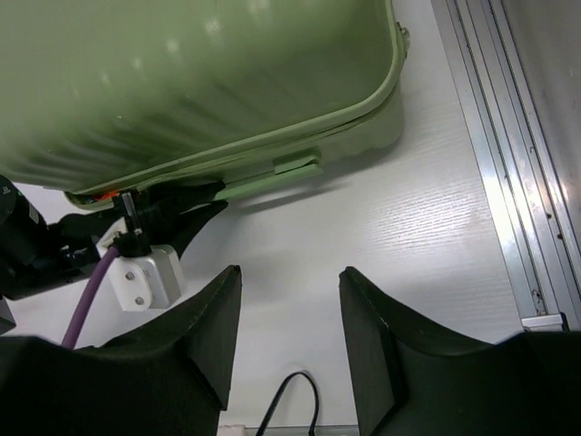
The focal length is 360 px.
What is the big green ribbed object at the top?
It looks like a hard-shell suitcase.

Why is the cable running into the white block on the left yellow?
It's not yellow; it's purple.

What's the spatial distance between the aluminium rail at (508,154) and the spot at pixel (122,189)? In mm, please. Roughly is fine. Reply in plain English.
Straight line: 384 millimeters.

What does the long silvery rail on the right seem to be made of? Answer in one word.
Metal

